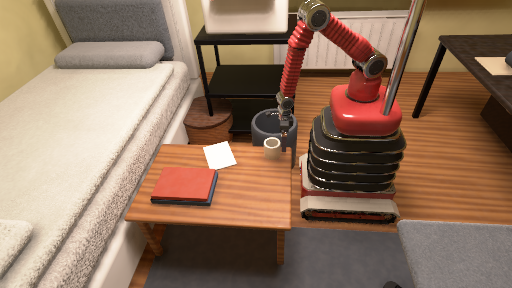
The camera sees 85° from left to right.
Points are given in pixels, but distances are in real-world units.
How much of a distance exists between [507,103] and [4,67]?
3383mm

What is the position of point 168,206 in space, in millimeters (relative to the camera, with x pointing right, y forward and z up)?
(-457, 1472, -327)

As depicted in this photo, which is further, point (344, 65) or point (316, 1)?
point (344, 65)

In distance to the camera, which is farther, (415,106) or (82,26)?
(415,106)

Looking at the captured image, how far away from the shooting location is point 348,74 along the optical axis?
3325mm

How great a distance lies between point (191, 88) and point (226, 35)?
0.79 meters

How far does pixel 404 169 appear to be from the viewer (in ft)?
7.16

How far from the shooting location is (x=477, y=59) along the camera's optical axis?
1.83m

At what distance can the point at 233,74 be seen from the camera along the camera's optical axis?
238.3 centimetres

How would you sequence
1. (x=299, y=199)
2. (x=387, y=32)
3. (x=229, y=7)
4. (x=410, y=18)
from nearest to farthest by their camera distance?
1. (x=410, y=18)
2. (x=229, y=7)
3. (x=299, y=199)
4. (x=387, y=32)

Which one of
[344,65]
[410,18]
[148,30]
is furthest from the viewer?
[344,65]

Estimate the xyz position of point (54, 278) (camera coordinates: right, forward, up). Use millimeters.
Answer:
(-779, 1089, -520)

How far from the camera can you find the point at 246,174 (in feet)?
5.28

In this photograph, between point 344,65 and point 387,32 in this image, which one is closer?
point 387,32

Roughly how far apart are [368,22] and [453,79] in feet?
4.08

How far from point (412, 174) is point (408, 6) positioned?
1800mm

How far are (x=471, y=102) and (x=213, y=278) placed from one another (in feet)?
9.52

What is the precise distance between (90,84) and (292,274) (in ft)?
6.10

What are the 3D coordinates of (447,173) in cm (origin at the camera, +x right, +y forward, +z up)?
(144.9, 213.1, -22.3)

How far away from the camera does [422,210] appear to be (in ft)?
6.24

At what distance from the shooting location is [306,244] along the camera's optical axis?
1.75 m

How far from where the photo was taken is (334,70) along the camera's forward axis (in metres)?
3.38

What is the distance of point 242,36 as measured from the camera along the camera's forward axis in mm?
1897
